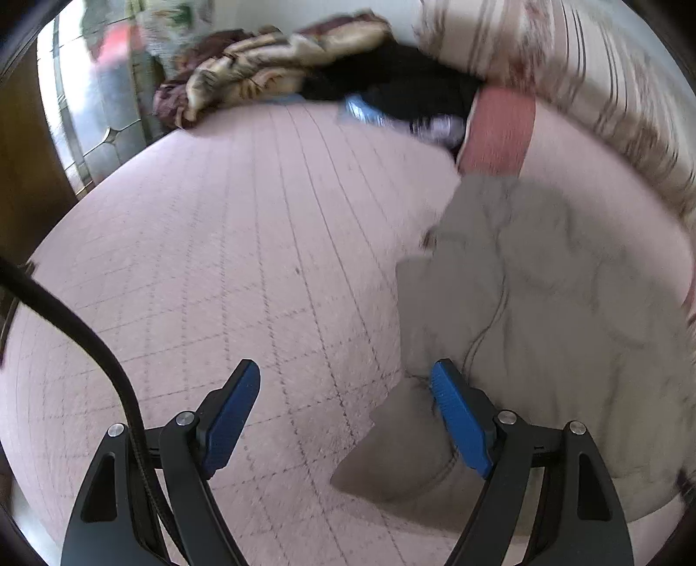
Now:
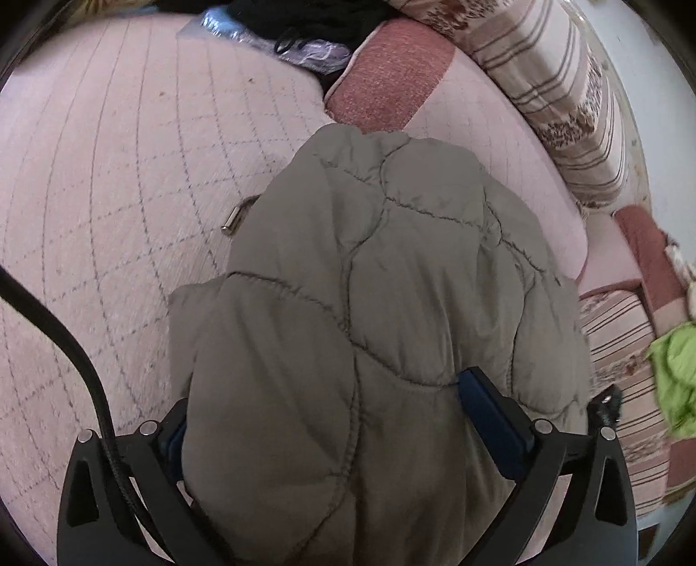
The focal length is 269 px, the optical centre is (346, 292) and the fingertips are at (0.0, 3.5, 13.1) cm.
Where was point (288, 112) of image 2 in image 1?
[435, 177]
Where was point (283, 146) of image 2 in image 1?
[441, 201]
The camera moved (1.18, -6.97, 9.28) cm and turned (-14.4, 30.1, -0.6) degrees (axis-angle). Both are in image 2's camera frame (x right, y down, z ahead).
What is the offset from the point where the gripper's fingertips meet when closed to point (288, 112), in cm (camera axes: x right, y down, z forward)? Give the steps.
In image 1: (435, 177)
Lens distortion: too large to triangulate
Depth by eye: about 22.9 cm
Right of the camera: about -6.0 cm
Down from the camera: about -18.6 cm
From the fingertips = (right, down, depth) - fingertips = (-6.0, -18.6, 22.9) - (0.0, 3.5, 13.1) = (-6.0, -22.1, 9.8) cm
Between the fingers? no
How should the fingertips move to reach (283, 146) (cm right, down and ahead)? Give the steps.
In image 1: (441, 201)
Lens distortion: too large to triangulate
Depth by eye: about 21.0 cm
Right of the camera: about -5.6 cm
Down from the camera: about -13.1 cm
From the fingertips = (right, down, depth) - fingertips = (-5.6, -13.1, 21.0) - (0.0, 3.5, 13.1) = (-5.6, -16.6, 7.9) cm
Between the fingers? no
